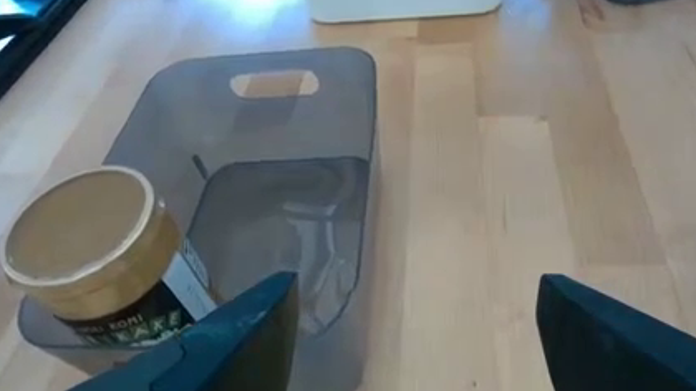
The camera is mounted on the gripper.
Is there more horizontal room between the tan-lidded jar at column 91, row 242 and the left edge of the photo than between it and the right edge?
No
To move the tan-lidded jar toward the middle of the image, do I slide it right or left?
Right
